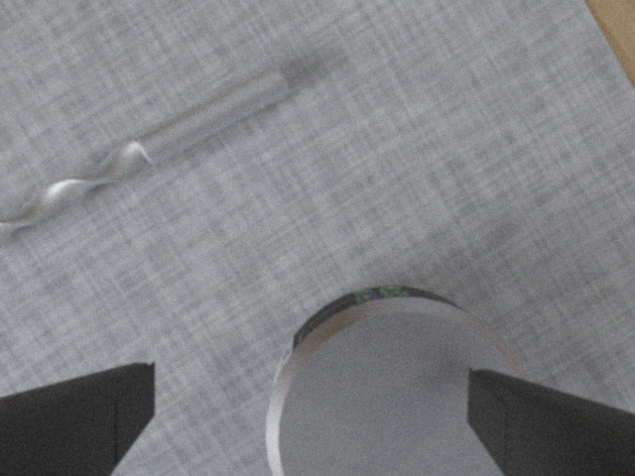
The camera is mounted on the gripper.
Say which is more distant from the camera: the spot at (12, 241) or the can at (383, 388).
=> the spot at (12, 241)
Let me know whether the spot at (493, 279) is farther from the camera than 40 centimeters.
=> no
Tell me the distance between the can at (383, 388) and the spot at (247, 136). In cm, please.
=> approximately 10 centimeters
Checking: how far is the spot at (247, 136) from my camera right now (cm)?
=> approximately 21 centimeters
